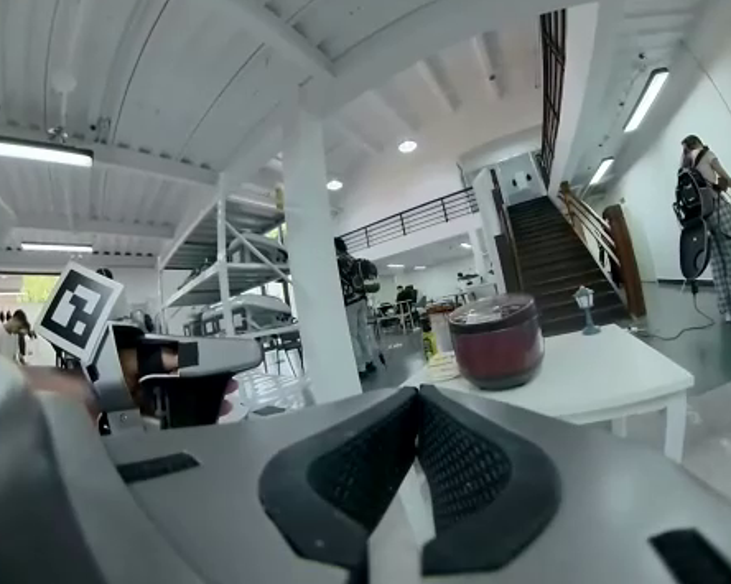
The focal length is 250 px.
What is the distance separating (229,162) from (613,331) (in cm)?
334.8

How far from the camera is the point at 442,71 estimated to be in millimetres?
4725

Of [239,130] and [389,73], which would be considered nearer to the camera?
[389,73]

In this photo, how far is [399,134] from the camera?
7.129m

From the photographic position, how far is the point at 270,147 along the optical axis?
2.060 meters

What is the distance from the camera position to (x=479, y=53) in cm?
394.0

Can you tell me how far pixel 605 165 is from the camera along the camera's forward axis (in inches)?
99.06

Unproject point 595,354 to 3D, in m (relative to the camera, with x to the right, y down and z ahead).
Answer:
(0.678, 0.215, 0.549)

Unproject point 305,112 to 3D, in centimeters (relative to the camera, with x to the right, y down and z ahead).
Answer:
(-53.8, -139.3, 170.7)

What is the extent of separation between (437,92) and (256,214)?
661.9 cm

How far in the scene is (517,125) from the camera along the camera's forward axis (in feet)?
17.386

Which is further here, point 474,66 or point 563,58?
point 474,66

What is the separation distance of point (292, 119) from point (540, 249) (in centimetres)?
422.8

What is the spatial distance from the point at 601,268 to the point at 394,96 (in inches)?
255.08

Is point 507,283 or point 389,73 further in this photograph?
point 507,283

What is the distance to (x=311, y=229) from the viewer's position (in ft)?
5.532

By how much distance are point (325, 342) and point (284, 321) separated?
347 mm

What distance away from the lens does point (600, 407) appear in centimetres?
34.6

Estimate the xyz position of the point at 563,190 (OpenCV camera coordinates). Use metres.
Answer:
(3.597, -1.860, 3.393)

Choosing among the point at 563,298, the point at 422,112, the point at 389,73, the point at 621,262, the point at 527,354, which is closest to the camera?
the point at 527,354

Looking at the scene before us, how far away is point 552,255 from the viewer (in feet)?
10.870

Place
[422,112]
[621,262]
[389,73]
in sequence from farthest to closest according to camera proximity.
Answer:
[422,112], [621,262], [389,73]

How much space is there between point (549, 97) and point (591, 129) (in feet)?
4.580
